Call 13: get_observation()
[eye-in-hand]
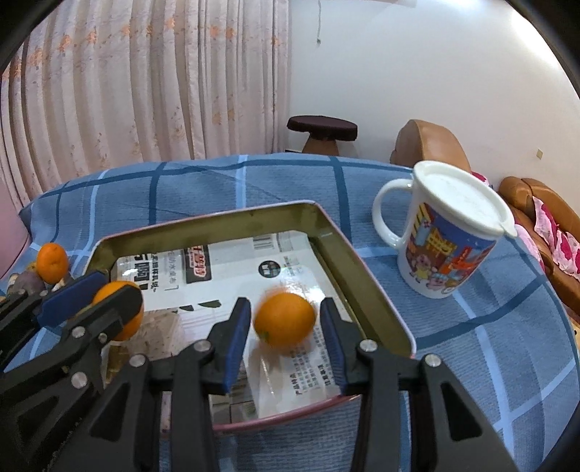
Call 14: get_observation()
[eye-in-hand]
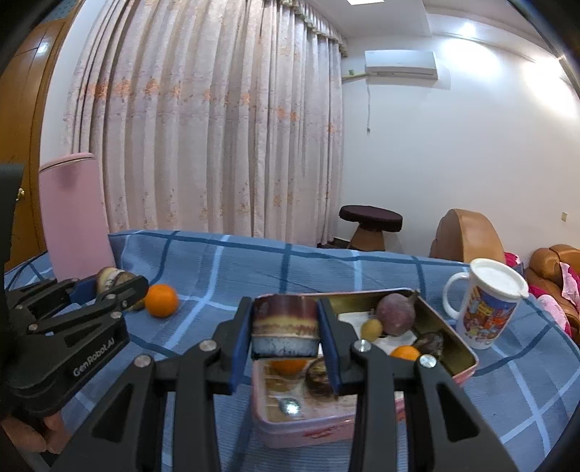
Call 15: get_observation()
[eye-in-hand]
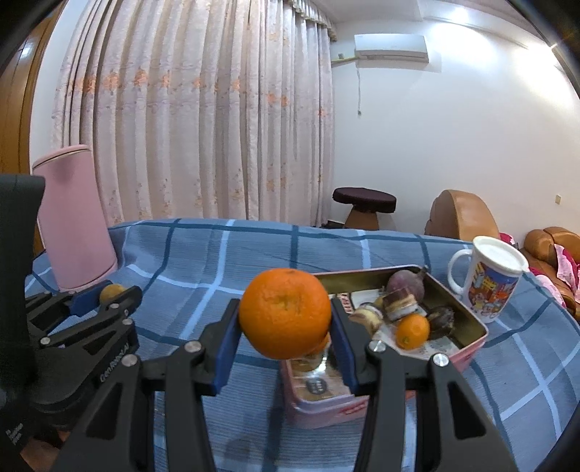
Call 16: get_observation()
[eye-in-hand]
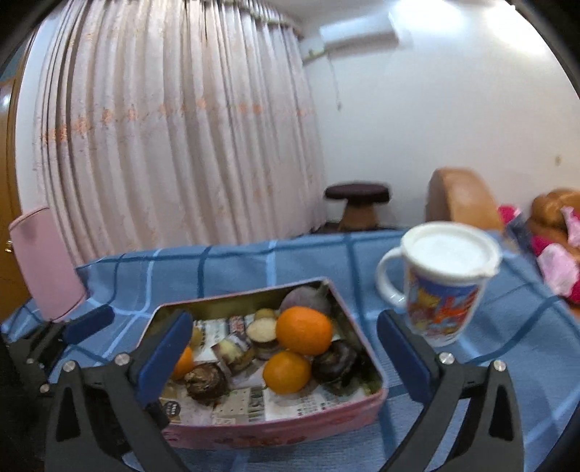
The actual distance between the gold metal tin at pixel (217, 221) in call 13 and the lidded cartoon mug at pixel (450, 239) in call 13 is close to 18.1 cm.
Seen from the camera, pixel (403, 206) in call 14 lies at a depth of 213.9 cm.
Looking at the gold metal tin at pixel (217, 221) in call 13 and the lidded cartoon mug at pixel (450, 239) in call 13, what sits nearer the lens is the lidded cartoon mug.
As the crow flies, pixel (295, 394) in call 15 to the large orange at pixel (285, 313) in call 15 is 6.5 cm.
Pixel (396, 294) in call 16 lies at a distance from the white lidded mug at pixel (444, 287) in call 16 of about 9.3 cm.
